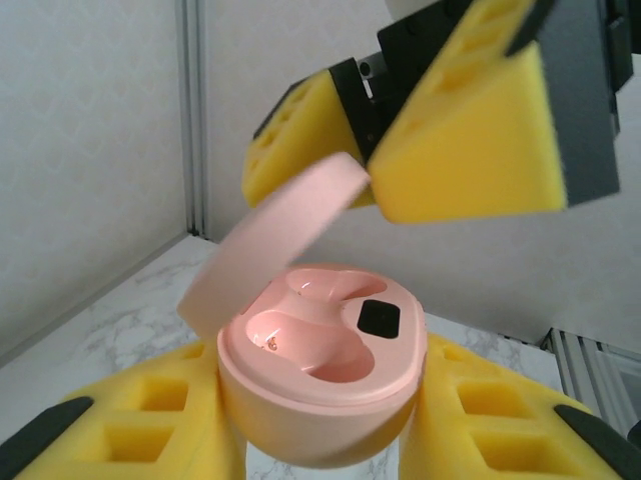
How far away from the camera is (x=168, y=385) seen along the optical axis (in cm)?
6.6

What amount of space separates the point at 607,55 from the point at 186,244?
754 mm

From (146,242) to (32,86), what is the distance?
34.1cm

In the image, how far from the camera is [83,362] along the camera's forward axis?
0.508 metres

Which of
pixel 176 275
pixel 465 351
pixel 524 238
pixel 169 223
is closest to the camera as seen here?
pixel 465 351

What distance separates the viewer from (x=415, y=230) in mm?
701

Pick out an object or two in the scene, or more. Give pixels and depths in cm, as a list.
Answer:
- pink case (321,400): 5.7 cm
- charging case (318,345): 7.6 cm
- small black square (379,320): 8.0 cm

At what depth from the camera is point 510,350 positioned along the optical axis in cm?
62.8

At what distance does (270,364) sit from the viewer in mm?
62

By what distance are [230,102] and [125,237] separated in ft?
1.004

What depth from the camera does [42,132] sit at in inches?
18.82

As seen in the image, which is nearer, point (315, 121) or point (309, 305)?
point (309, 305)

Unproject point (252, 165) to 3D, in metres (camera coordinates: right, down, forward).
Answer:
(-0.023, -0.025, 0.134)

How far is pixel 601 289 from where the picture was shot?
633 mm

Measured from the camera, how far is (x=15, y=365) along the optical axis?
1.610 feet

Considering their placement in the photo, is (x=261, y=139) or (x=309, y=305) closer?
(x=309, y=305)

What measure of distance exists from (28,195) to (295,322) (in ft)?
1.801

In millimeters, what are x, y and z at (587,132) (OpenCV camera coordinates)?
(60, -24, 85)
